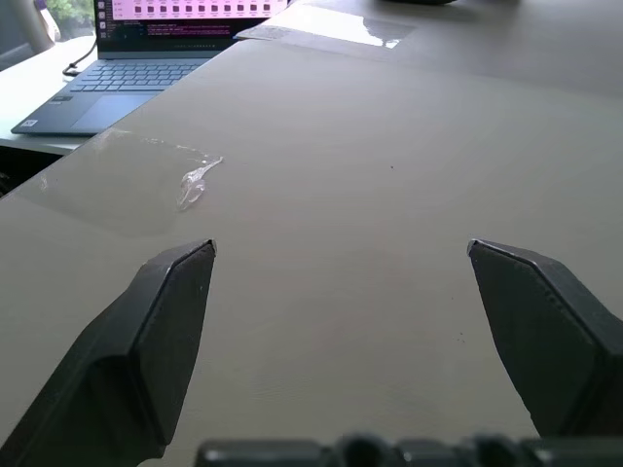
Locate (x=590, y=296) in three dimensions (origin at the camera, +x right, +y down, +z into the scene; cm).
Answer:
(5.1, 1.1, 6.9)

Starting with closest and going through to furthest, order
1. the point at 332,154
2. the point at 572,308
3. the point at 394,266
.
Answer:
the point at 572,308 < the point at 394,266 < the point at 332,154

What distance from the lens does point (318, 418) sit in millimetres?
108

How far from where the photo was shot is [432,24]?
35.2 cm

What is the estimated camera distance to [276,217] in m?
0.171

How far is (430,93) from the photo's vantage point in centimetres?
24.9

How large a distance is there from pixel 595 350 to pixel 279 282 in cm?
10.1

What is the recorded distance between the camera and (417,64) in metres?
0.284

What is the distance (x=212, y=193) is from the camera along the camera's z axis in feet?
0.606

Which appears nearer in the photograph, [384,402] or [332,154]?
[384,402]

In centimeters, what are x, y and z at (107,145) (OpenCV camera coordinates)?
(-11.6, -5.2, 21.9)

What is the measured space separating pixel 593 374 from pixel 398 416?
59 mm

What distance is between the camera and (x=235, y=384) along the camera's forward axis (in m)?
0.114

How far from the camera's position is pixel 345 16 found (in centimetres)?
37.8

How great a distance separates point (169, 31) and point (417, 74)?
1.619 feet

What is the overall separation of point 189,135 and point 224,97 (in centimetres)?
4.9

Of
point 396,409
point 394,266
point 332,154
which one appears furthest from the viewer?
point 332,154

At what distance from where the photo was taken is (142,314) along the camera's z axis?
0.212ft

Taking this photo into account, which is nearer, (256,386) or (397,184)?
(256,386)

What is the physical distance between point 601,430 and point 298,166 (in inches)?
6.29

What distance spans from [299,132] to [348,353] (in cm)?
13.8

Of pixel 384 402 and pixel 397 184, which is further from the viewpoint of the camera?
pixel 397 184

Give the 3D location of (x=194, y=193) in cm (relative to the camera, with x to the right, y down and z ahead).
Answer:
(-5.6, -2.1, 18.5)
